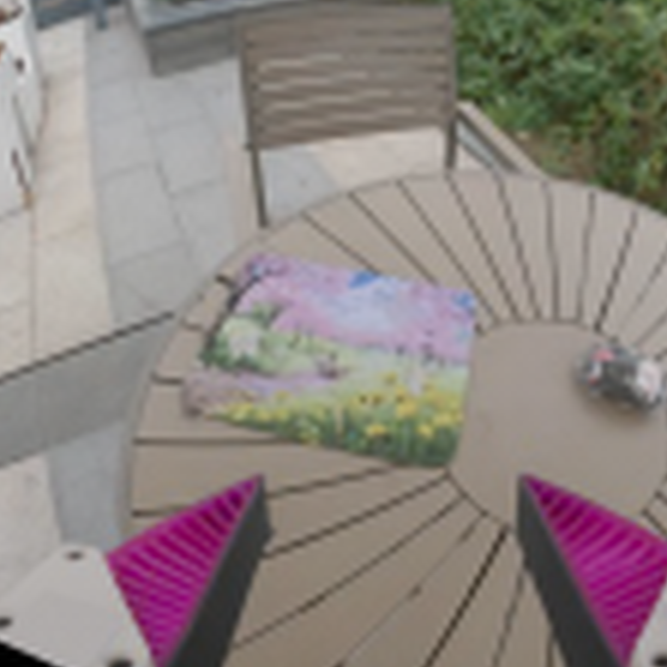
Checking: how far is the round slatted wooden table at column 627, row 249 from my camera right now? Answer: 24.8 inches, roughly.
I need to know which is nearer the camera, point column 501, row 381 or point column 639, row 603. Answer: Closer: point column 639, row 603
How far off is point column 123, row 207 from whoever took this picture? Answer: Somewhere near 77.5 inches.
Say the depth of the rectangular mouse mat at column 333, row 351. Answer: Close to 21.1 inches.
